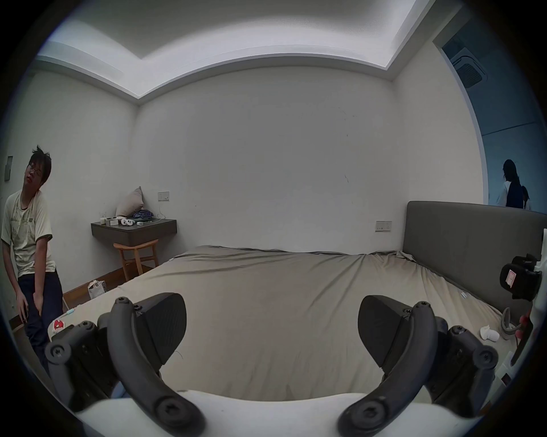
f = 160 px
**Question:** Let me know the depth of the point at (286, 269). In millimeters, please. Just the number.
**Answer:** 1028

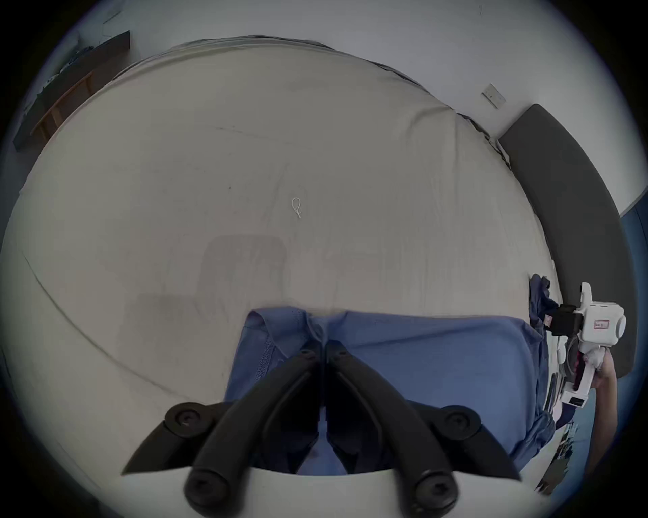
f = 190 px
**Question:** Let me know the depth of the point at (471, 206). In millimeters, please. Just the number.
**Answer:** 241

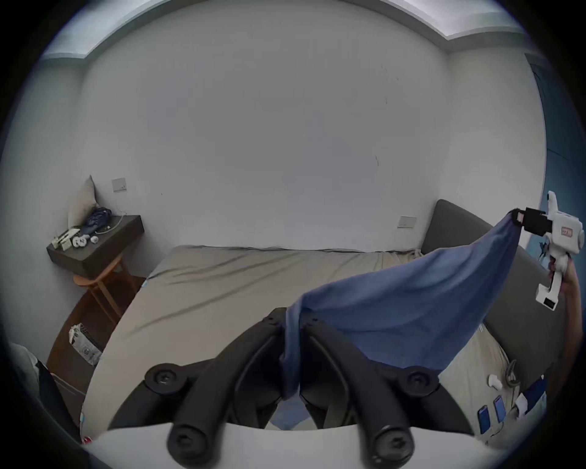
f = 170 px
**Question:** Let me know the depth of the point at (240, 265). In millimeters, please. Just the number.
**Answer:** 974

